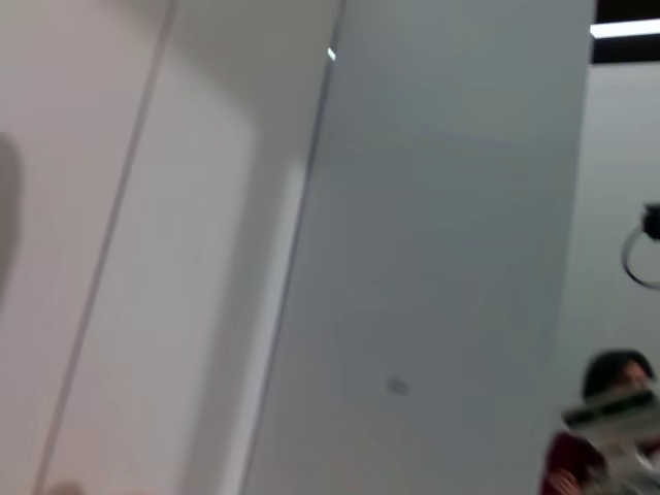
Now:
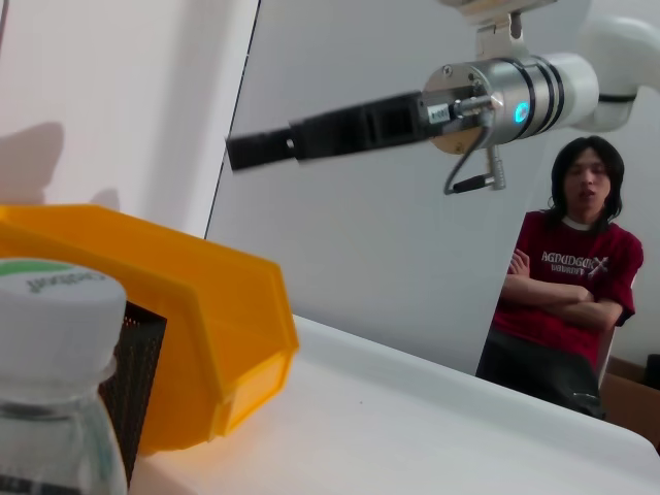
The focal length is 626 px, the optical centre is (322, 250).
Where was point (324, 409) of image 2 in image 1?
out of view
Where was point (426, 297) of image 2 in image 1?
out of view
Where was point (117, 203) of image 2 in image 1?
out of view
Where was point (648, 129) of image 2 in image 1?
out of view
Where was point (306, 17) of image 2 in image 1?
[335, 313]
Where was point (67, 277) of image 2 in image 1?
out of view
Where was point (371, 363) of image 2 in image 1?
out of view
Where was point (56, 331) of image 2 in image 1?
out of view
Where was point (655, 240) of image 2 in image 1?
out of view
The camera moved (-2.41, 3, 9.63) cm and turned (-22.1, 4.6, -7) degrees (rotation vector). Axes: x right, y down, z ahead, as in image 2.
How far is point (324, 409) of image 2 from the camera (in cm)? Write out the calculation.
In image 1: out of view, so can't triangulate
Estimated depth: about 55.0 cm
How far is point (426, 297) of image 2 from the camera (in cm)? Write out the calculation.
In image 1: out of view, so can't triangulate
Estimated depth: about 81.0 cm
